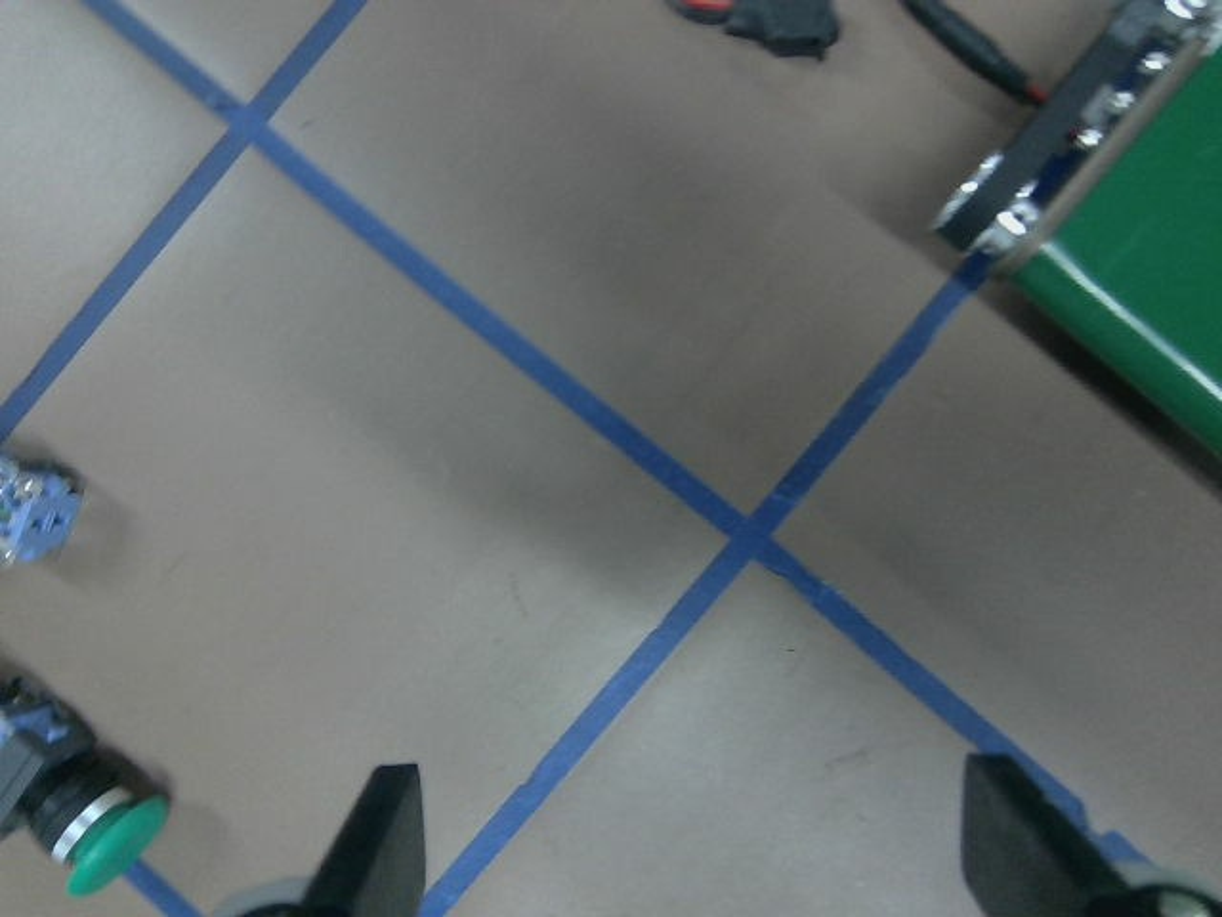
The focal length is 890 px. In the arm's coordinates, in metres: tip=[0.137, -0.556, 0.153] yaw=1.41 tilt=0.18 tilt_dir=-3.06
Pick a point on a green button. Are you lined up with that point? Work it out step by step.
Green button: at (121, 835)
Where the gripper would land: (675, 650)
Error right in the picture ~ -0.186 m
Error up in the picture ~ -0.054 m
Picture right, in the arm's axes = (cos(yaw), sin(yaw)) = (cos(1.41), sin(1.41)) = (0.160, 0.987)
Picture up, in the arm's axes = (-sin(yaw), cos(yaw)) = (-0.987, 0.160)
Move = error right * picture right + error up * picture up = -0.186 * (0.160, 0.987) + (-0.054) * (-0.987, 0.160) = (0.024, -0.192) m
Target = tip + move = (0.137, -0.556) + (0.024, -0.192) = (0.161, -0.748) m
Distance to move = sqrt(0.024**2 + (-0.192)**2) = 0.193 m
Lined up (within 0.02 m)? 0.193 >= 0.02, so no
